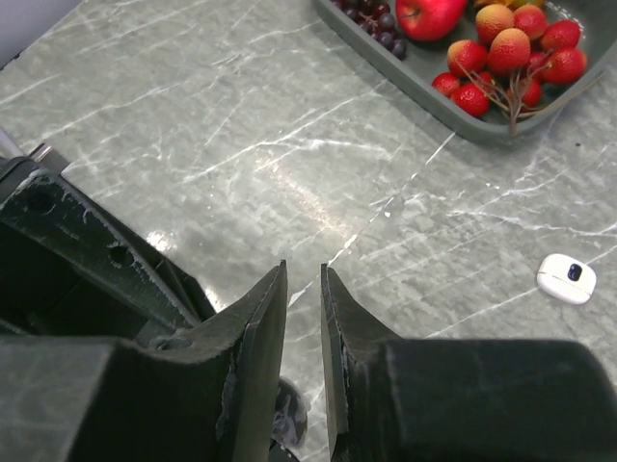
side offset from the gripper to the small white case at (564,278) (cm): 26.0 to the right
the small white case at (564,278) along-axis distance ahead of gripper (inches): 5.1
